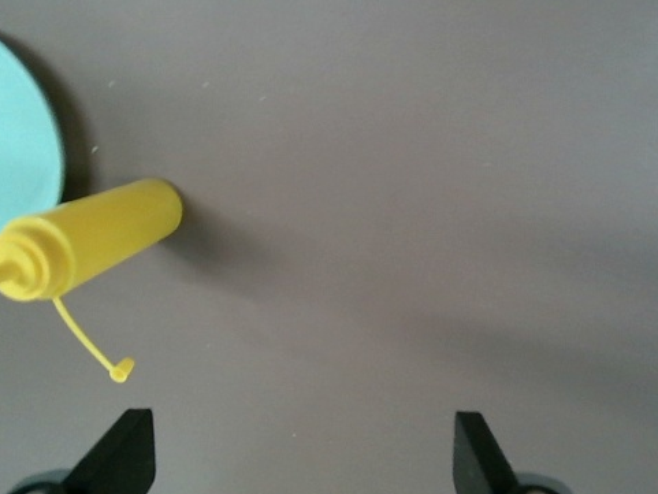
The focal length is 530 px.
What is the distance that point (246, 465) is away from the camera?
1.574 ft

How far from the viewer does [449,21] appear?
0.34 meters

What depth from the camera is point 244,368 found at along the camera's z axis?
44.9 centimetres

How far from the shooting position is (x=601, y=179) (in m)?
0.35

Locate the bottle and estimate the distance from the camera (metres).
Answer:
(78, 241), 0.294 metres

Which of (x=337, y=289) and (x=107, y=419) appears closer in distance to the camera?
(x=337, y=289)

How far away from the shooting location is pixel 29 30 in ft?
1.30

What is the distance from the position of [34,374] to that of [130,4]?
33.7 centimetres

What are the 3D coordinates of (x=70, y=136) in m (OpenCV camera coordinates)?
(-0.202, -0.087, 0.415)

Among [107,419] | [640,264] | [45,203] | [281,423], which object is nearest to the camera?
[640,264]

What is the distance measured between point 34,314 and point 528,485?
1.544 feet

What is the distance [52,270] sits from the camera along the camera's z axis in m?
0.28

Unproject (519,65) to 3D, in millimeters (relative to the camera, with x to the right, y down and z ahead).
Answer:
(126, -121, 342)

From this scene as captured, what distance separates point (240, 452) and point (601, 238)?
0.35m

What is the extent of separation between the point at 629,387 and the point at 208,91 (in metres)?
0.39

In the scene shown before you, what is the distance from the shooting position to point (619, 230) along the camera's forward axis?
1.187ft

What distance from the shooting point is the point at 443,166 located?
37.0cm

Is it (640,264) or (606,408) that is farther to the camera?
(606,408)
